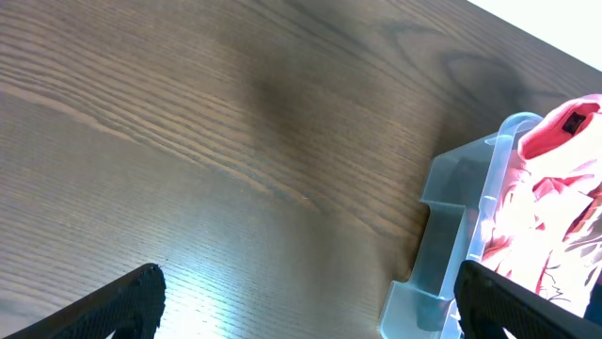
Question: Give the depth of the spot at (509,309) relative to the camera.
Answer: 6.5 cm

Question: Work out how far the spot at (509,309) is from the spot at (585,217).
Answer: 27.4 cm

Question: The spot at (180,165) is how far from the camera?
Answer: 33.8 cm

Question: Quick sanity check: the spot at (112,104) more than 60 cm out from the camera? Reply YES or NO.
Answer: NO

